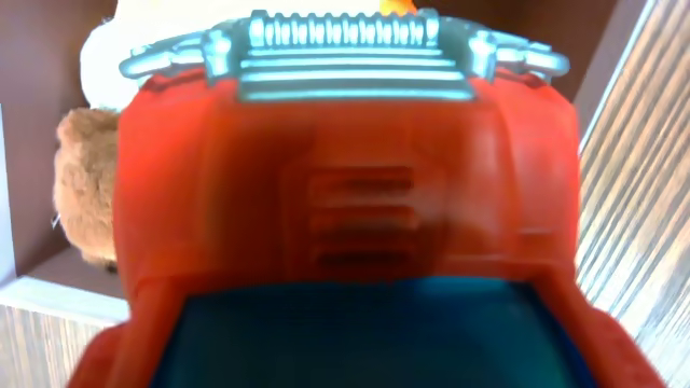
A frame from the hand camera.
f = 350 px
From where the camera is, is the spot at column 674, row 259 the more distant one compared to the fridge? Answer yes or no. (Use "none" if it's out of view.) none
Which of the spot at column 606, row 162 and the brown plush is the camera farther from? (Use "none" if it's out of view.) The spot at column 606, row 162.
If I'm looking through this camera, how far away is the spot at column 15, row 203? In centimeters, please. 14.0 cm.
